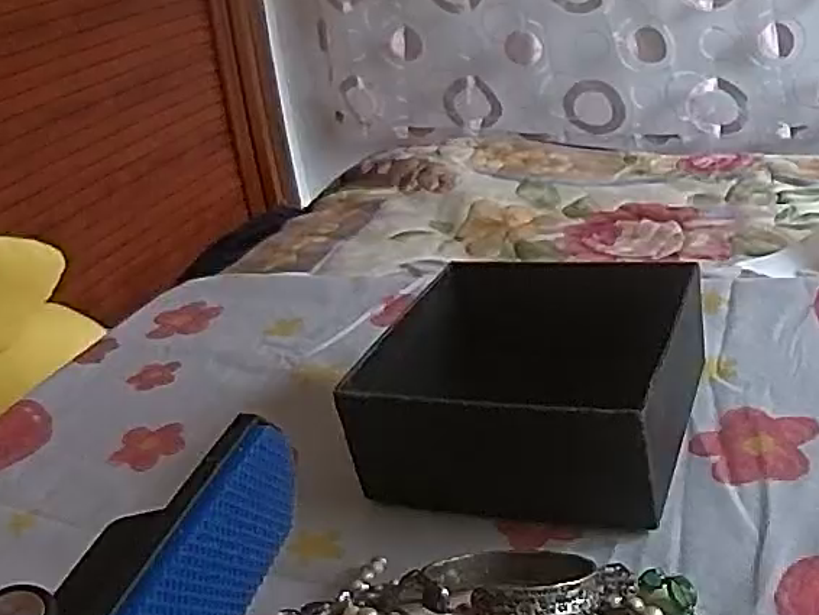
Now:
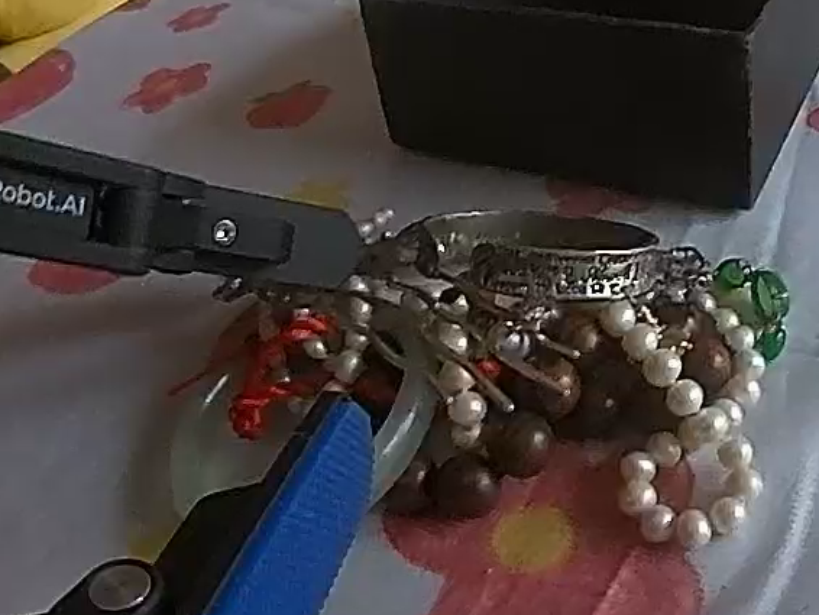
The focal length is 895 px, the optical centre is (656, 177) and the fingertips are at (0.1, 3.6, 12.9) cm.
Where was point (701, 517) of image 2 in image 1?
out of view
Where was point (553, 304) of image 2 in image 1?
out of view
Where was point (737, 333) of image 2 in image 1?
out of view
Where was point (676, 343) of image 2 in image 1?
out of view
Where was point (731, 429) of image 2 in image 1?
out of view
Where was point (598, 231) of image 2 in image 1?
[550, 563]
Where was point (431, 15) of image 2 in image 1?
[392, 406]
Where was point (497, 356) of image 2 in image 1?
out of view
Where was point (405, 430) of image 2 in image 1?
out of view
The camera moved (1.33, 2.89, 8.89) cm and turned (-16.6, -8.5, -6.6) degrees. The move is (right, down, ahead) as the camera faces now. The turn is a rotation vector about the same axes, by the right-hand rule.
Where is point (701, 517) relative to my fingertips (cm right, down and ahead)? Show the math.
In image 1: out of view, so can't triangulate
Depth ≈ 16.7 cm
Right of the camera ≈ 0.9 cm
Down from the camera ≈ 6.7 cm
From the fingertips = (right, down, depth) - fingertips = (0.9, 6.7, 16.7) - (0.1, 3.6, 12.9) = (0.8, 3.1, 3.8) cm
Is that point where the fingertips would close? no
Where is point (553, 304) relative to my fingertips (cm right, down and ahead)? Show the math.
In image 1: out of view, so can't triangulate
Depth ≈ 18.9 cm
Right of the camera = (x - centre x) · depth / focal length = (553 - 656) · 18.9 / 895 = -2.2 cm
Down from the camera = (y - centre y) · depth / focal length = (304 - 177) · 18.9 / 895 = 2.7 cm
From the fingertips = (right, down, depth) - fingertips = (-2.2, 2.7, 18.9) - (0.1, 3.6, 12.9) = (-2.3, -0.9, 6.0) cm
Is that point where the fingertips would close? no
